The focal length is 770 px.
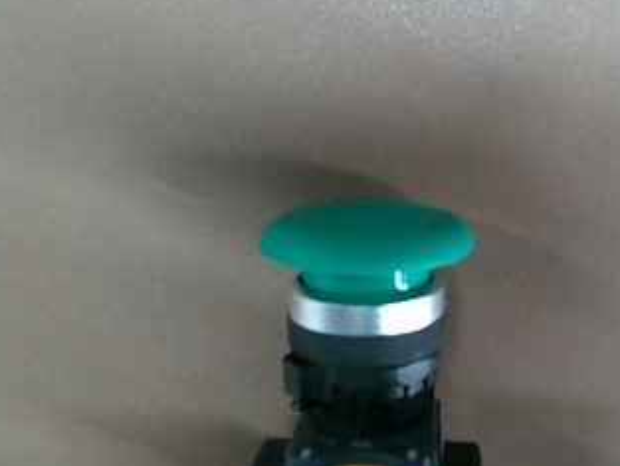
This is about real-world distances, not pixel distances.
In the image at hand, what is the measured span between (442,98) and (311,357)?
57mm

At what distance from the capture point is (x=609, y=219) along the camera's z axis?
0.150m

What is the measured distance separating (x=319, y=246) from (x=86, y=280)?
6.6 cm

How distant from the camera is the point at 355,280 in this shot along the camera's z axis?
5.37 inches

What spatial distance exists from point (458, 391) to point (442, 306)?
0.034 meters

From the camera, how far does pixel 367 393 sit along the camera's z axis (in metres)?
0.136

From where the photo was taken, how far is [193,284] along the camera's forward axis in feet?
0.565

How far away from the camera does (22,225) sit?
0.582 feet

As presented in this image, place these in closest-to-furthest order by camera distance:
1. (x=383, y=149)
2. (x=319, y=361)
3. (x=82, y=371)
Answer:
(x=319, y=361)
(x=383, y=149)
(x=82, y=371)

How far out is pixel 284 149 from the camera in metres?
0.161

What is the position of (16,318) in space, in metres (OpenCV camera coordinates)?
(-0.065, 0.019, 0.183)

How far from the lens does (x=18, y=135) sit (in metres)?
0.173

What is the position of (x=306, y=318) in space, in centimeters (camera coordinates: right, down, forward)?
(0.0, 1.5, 13.7)

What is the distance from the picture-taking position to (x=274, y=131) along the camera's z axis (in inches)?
6.34

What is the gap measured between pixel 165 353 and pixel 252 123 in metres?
0.056

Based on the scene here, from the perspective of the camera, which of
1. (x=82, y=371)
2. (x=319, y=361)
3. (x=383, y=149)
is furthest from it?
(x=82, y=371)

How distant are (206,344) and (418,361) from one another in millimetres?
56

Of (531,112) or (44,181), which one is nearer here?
(531,112)

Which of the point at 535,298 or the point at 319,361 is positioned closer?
the point at 319,361

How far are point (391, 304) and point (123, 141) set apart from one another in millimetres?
71

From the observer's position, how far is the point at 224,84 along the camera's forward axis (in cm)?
16.1

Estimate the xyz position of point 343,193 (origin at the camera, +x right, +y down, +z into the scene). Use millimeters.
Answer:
(7, -8, 161)

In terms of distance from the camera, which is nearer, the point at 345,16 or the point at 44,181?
the point at 345,16
